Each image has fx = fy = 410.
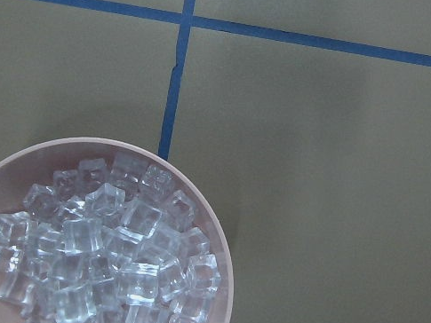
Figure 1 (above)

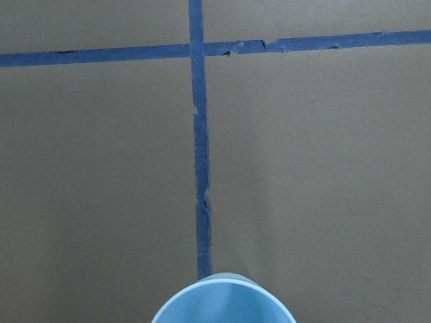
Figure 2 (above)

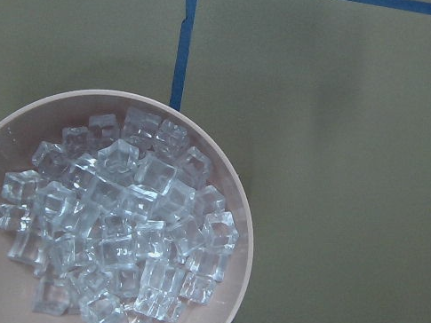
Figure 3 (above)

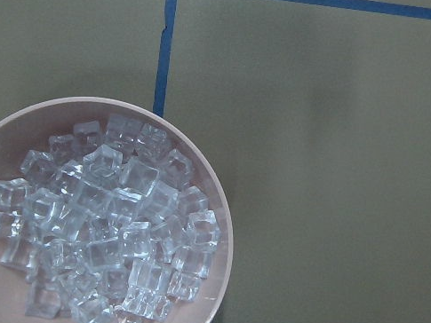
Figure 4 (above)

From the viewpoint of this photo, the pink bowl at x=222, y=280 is two hundred ninety-four millimetres away.
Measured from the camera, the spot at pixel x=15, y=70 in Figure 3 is three hundred sixty millimetres away.
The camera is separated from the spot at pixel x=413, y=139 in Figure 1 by three hundred eighty millimetres.
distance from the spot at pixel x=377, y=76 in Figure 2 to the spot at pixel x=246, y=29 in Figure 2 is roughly ninety-nine millimetres
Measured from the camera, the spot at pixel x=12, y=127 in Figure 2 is two hundred ninety-four millimetres away.
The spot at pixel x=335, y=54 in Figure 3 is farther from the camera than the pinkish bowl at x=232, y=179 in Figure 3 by eighty-eight millimetres.
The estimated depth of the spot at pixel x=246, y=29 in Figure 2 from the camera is two hundred ninety-three millimetres.
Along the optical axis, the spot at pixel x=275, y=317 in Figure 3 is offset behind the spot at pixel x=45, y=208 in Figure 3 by sixty-two millimetres.
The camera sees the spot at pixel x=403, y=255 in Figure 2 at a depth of two hundred seventy-two millimetres.
